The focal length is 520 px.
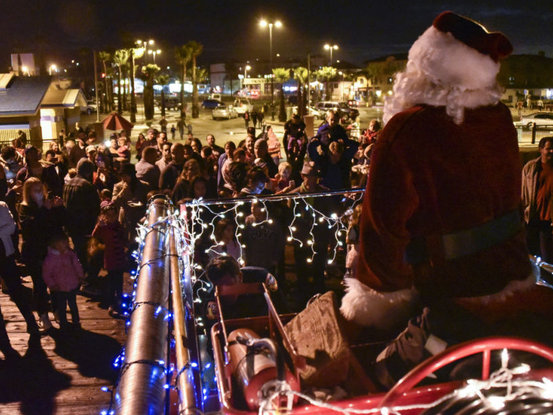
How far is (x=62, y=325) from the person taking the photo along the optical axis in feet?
19.7

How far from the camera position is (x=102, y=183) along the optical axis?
29.8 ft

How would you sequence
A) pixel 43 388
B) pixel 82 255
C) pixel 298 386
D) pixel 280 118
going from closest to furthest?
pixel 298 386 < pixel 43 388 < pixel 82 255 < pixel 280 118

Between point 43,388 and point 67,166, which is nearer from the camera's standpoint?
point 43,388

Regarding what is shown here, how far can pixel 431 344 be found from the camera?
6.87 ft

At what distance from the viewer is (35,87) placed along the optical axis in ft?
68.4

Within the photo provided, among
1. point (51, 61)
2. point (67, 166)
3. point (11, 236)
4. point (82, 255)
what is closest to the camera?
point (11, 236)

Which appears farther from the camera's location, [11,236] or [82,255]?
[82,255]

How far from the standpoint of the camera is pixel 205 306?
435 centimetres

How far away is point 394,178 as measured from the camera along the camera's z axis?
6.79 ft

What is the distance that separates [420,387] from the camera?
179 centimetres

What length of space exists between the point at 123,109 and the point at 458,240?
6223 cm

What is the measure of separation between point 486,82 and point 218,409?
1.78 metres

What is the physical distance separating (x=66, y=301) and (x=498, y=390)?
5.42 m

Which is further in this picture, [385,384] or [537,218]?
[537,218]

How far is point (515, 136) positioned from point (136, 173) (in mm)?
6425

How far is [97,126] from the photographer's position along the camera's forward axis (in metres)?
20.3

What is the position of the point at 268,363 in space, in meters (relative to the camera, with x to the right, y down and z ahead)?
(-0.03, 0.56, 1.86)

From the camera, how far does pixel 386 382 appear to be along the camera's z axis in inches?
87.9

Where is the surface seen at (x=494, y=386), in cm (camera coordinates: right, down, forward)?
(67, 55, 159)

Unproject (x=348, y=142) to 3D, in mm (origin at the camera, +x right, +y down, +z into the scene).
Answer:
(1095, -981, 7878)

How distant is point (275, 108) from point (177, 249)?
52584 millimetres

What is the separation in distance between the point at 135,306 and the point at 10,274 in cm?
440
